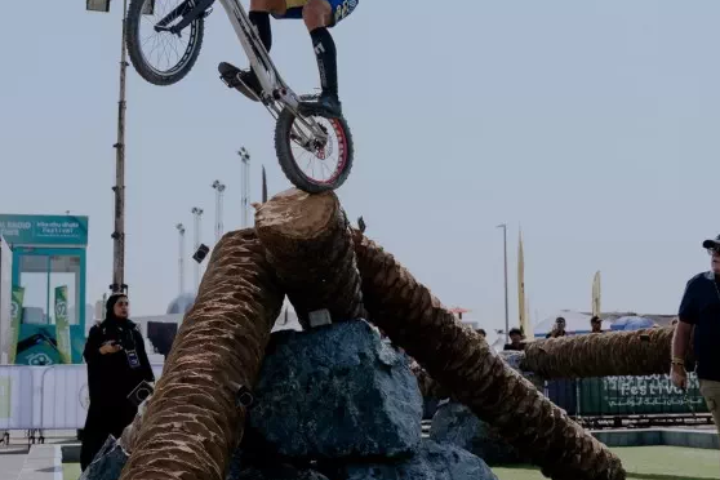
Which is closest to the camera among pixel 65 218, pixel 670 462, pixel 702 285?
pixel 702 285

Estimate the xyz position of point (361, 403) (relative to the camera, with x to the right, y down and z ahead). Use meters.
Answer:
(0.01, 0.92, 6.33)

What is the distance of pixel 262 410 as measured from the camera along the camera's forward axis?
6.33 m

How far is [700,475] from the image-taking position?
10.2 meters

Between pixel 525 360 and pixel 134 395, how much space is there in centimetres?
484

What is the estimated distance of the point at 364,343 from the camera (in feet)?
21.5

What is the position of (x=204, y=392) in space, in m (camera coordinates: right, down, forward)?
(-0.75, 0.74, 5.38)

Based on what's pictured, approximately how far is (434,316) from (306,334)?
115 cm

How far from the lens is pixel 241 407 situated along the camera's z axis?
18.3 feet

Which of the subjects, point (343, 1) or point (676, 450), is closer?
point (343, 1)

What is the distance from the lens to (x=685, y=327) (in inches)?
273

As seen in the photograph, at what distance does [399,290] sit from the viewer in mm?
7263

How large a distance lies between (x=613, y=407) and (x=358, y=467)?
537 inches

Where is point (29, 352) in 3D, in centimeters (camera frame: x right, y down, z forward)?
(-768, 262, 2573)

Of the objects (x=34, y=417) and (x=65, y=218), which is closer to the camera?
(x=34, y=417)

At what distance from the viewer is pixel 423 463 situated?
21.2ft

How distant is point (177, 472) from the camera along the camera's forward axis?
485cm

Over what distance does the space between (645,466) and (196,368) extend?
23.7 feet

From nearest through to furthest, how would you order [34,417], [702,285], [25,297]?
[702,285], [34,417], [25,297]

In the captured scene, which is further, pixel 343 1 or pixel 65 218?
pixel 65 218

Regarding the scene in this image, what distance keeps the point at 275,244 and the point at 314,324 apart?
622mm

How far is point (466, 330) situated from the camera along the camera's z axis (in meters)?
7.57

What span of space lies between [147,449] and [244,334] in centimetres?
104
